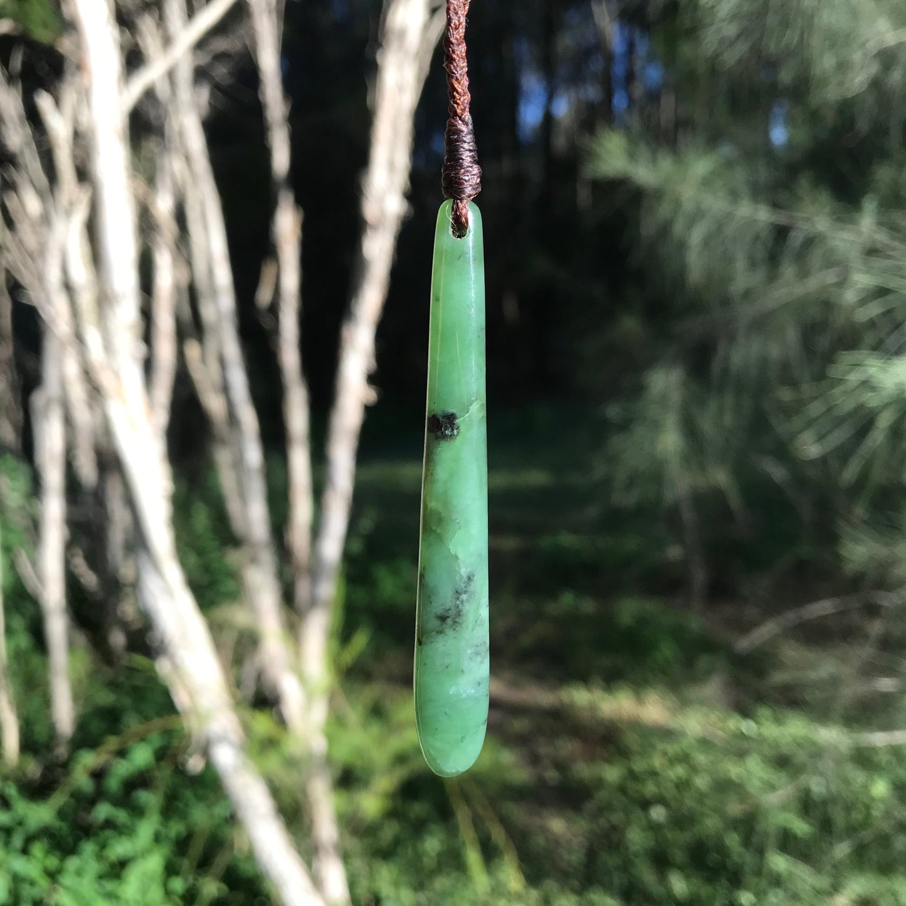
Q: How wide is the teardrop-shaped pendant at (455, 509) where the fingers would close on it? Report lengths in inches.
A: I'd say 0.3 inches.
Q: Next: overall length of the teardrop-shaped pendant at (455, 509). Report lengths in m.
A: Around 0.075 meters long.
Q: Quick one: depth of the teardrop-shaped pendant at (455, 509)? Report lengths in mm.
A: Roughly 146 millimeters.
